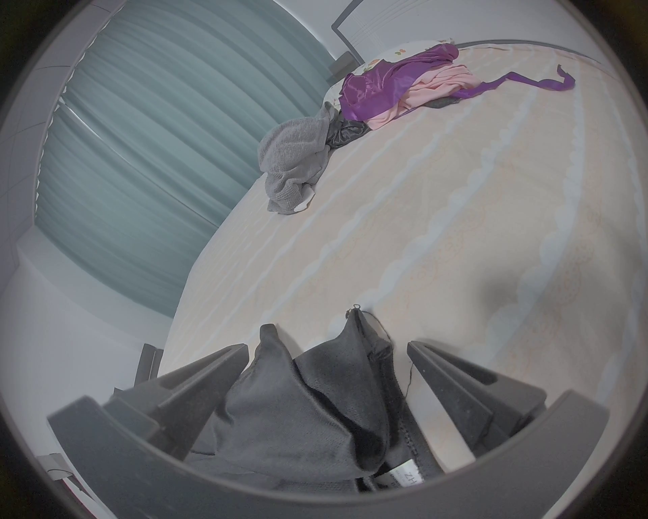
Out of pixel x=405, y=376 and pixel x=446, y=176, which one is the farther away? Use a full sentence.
Of pixel x=405, y=376 and pixel x=446, y=176, the one farther from the camera is pixel x=446, y=176.
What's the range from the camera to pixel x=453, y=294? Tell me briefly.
Pixel x=453, y=294 appears at a camera distance of 8.9 cm.
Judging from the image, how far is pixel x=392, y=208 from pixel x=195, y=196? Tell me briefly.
Going straight from pixel x=392, y=208 to pixel x=195, y=196 covers 163.2 cm.
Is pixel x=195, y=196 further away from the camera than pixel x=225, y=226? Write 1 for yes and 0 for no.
1
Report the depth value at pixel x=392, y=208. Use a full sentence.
The distance between the camera and pixel x=392, y=208 comes out to 15.6 cm.
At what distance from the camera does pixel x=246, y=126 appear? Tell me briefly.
In camera coordinates, pixel x=246, y=126 has a depth of 105.4 cm.
